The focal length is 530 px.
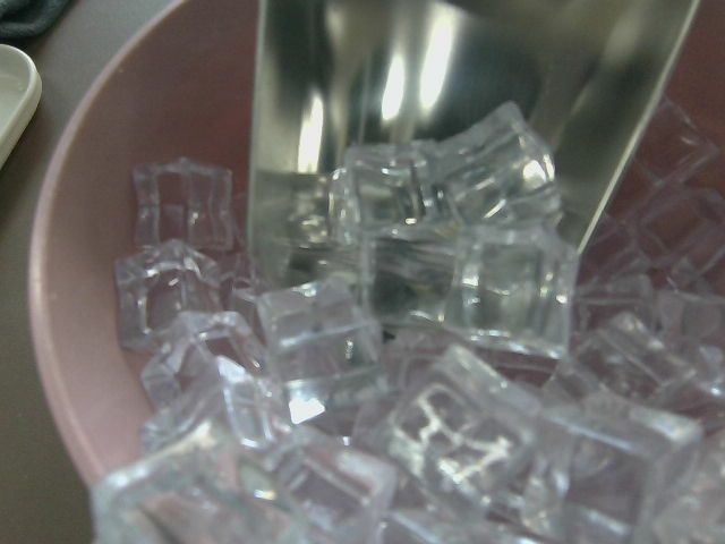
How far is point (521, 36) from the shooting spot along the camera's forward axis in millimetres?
134

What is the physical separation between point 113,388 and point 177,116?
0.287 feet

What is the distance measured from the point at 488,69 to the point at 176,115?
0.310ft

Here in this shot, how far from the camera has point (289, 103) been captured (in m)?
0.151

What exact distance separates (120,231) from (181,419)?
6.2 cm

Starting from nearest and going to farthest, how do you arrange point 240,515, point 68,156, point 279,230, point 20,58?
point 240,515
point 68,156
point 279,230
point 20,58

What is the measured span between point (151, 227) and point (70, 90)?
0.549ft

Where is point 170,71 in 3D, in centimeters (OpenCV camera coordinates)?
(-5.7, -6.0, 15.7)

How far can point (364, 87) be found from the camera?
14.6cm

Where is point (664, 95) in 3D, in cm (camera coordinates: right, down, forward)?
(9.8, -5.8, 17.1)

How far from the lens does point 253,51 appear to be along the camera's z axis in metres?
0.174

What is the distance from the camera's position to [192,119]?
0.554 feet

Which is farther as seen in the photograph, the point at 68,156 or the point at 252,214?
the point at 252,214

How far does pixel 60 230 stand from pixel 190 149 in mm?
57

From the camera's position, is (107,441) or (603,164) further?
(603,164)

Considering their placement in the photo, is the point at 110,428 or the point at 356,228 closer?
the point at 110,428

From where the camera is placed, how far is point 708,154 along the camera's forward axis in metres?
0.170

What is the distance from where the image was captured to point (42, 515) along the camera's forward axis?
18.1 cm

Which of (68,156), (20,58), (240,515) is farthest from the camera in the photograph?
(20,58)

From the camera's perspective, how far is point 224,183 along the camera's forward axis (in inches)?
6.99

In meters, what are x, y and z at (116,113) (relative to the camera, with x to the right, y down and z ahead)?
(-0.068, -0.044, 0.144)

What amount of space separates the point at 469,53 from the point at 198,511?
12.3cm

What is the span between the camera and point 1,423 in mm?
196
